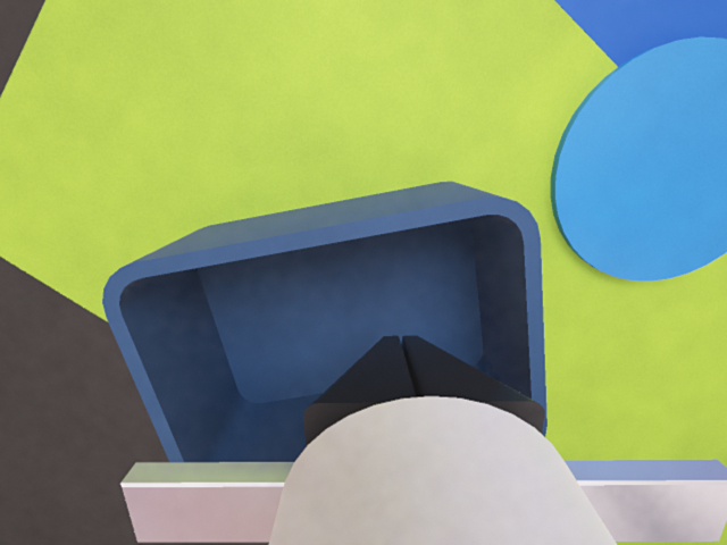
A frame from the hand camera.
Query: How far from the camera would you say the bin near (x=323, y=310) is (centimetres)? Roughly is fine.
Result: Somewhere near 16 centimetres.
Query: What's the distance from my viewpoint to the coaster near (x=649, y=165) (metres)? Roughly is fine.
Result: Roughly 0.14 metres from the viewpoint.
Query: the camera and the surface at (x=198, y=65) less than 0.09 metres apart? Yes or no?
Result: no
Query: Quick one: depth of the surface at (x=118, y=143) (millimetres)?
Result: Depth: 139 millimetres.
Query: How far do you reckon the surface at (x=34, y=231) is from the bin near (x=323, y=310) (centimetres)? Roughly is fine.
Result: Close to 12 centimetres.
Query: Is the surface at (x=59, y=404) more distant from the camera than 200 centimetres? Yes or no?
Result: no
